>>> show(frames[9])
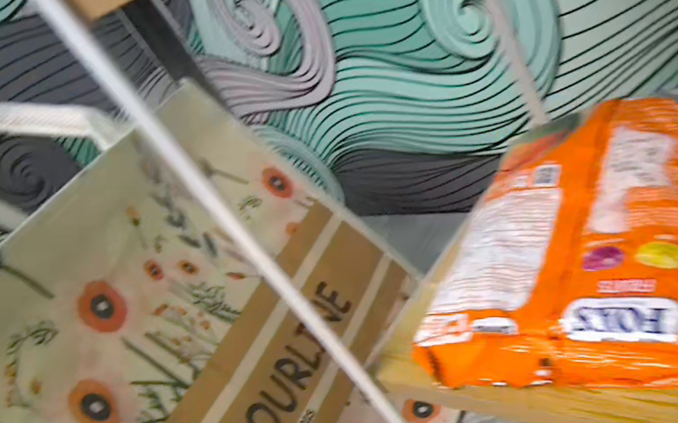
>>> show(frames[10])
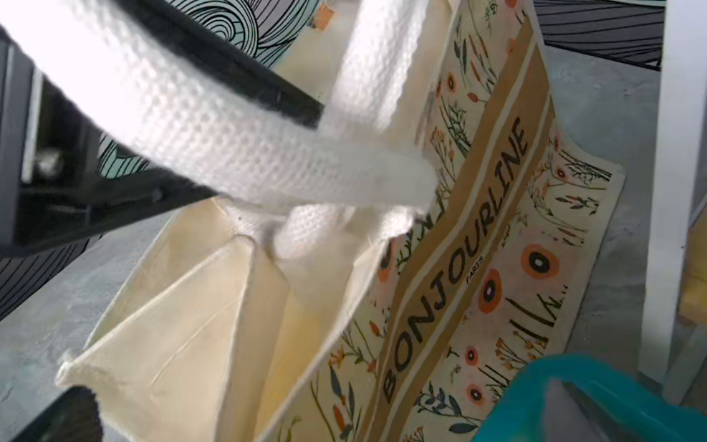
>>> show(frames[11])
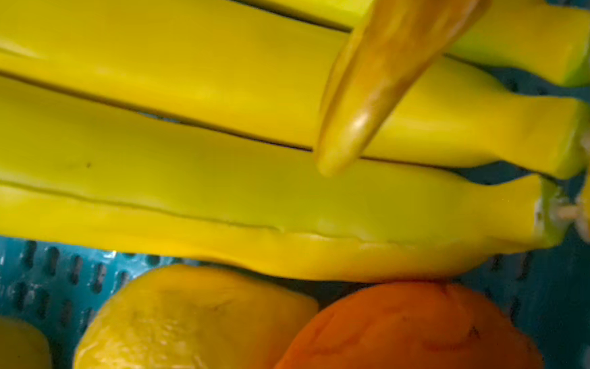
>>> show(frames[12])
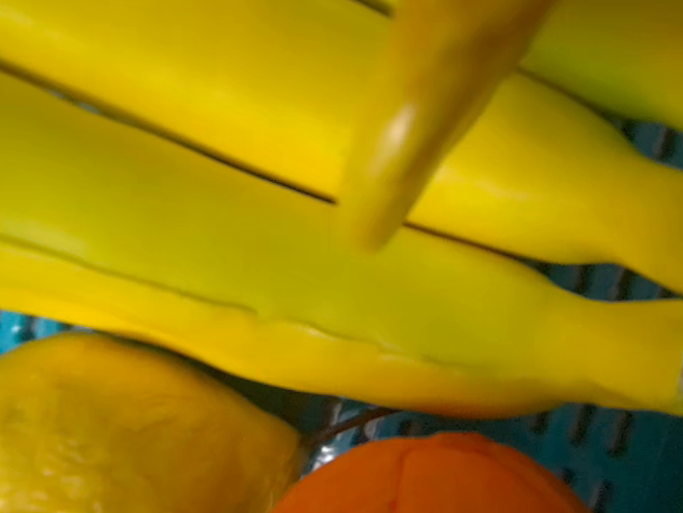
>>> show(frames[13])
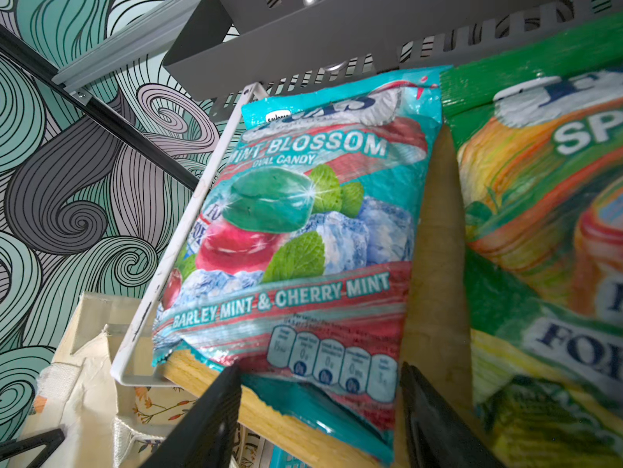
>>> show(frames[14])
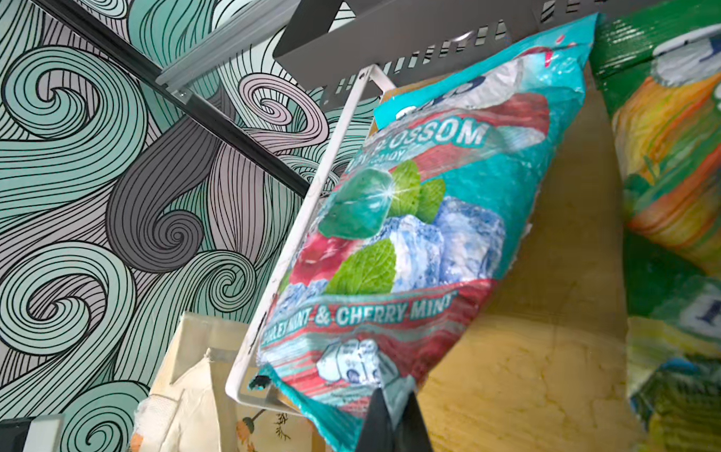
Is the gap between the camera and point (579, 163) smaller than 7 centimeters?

Nope.

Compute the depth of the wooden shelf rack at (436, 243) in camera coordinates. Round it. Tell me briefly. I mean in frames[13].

Approximately 11 centimeters.

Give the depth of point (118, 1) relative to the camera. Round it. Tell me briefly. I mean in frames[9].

21 centimeters or so.

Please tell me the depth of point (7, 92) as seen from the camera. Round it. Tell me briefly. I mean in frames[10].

Roughly 9 centimeters.

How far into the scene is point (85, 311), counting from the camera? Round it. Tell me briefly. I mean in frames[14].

Somewhere near 65 centimeters.

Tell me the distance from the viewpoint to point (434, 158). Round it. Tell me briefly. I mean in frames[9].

71 centimeters from the camera.

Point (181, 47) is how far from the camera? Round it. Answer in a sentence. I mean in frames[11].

That's 11 centimeters.

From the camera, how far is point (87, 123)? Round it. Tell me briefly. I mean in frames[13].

Looks like 60 centimeters.

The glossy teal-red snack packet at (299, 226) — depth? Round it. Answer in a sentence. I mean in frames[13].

I'd say 11 centimeters.

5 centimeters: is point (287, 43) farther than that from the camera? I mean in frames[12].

Yep.

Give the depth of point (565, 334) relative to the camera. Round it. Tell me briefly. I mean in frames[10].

Estimated at 39 centimeters.

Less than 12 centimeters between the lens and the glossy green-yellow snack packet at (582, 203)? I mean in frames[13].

Yep.

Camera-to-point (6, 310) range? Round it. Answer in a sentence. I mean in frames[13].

The depth is 52 centimeters.

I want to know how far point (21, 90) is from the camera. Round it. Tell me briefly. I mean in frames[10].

Approximately 9 centimeters.

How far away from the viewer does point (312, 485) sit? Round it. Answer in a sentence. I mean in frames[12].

It's roughly 8 centimeters from the lens.

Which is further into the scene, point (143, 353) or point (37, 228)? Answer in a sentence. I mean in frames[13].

The farther one is point (37, 228).

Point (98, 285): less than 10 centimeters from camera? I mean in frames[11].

Nope.

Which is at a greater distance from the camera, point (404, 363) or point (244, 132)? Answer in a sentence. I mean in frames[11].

I think point (244, 132).

